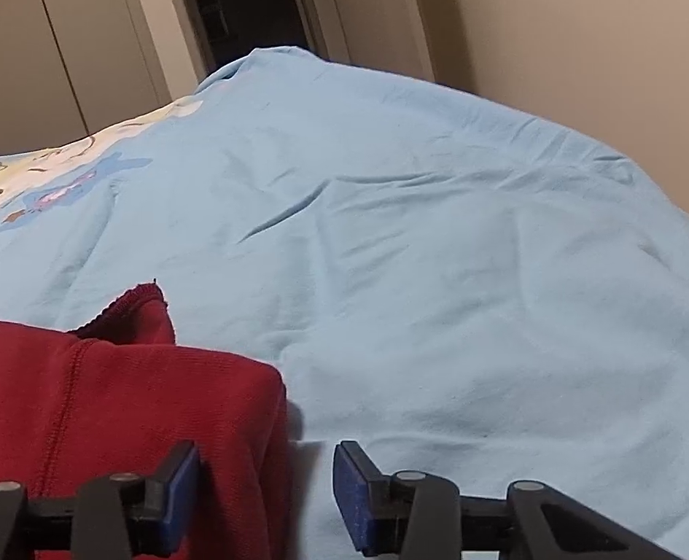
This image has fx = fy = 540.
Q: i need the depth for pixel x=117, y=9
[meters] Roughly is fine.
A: Approximately 2.39 meters
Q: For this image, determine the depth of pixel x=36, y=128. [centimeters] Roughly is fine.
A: Approximately 251 centimeters
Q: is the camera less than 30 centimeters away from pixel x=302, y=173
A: No
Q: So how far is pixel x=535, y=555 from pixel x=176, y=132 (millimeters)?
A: Approximately 937 millimeters
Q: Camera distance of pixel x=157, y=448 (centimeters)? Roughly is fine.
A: Approximately 14 centimeters
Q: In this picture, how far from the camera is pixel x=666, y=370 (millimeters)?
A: Approximately 169 millimeters
